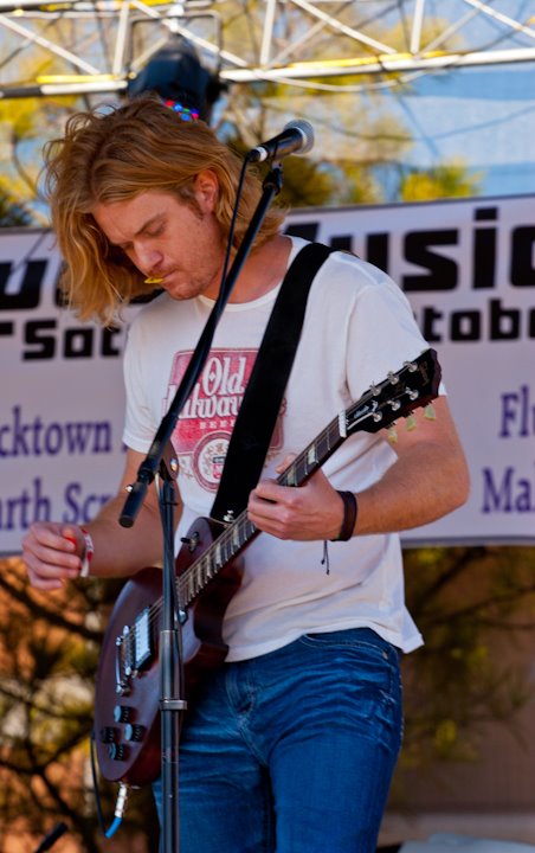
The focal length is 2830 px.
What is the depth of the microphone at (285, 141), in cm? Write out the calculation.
Opposite edges: (249, 151), (314, 136)
Physical size parallel to the image plane ≈ 11.5 cm
Apparent size = √((314 - 249)² + (151 - 136)²) = 67 px
Distance = focal length · physical size / apparent size = 2830 · 11.5 / 67 = 485.7 cm
